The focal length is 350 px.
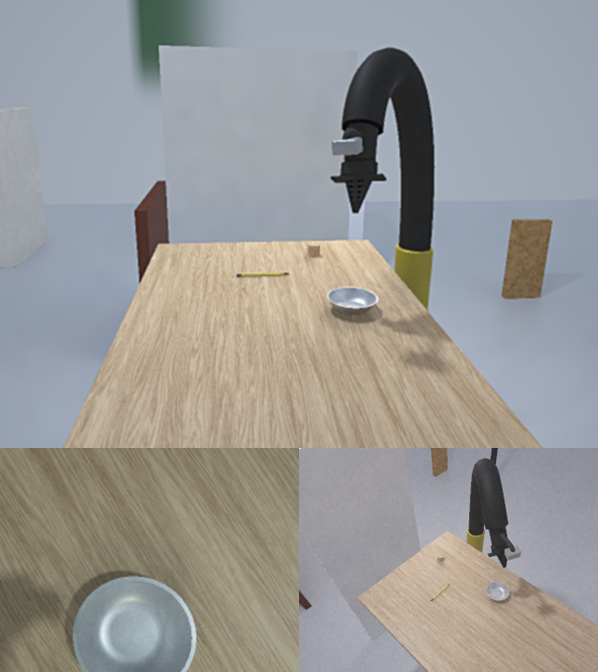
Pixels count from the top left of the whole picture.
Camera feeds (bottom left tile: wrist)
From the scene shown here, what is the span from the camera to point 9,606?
280mm

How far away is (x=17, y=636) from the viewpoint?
0.278 meters

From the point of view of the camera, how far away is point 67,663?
278 millimetres

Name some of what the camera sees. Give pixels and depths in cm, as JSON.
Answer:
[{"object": "bowl", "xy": [134, 636], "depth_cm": 27.7}]

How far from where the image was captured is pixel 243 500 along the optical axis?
29.0 cm

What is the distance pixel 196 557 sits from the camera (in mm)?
286

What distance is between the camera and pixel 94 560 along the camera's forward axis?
28.4 cm

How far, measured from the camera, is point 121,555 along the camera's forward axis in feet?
0.934
